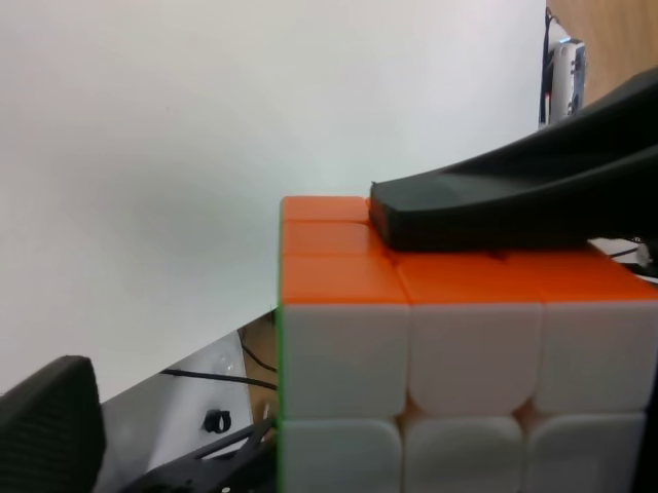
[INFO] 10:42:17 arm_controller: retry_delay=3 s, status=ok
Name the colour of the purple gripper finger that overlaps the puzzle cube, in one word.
Black

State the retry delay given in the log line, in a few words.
3 seconds

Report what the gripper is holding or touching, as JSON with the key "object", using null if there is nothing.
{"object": "puzzle cube"}

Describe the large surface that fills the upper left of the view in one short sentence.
It is a plain, smooth white surface.

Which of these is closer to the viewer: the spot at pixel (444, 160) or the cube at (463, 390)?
The cube at (463, 390)

